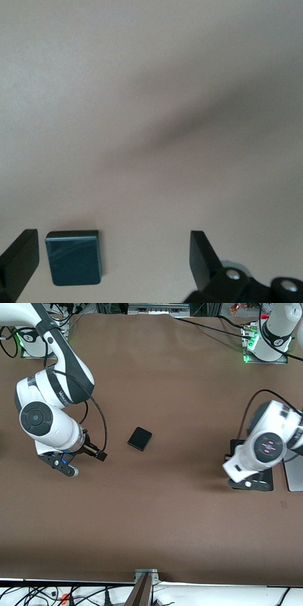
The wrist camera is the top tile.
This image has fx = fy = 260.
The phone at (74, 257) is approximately 72 millimeters in width.
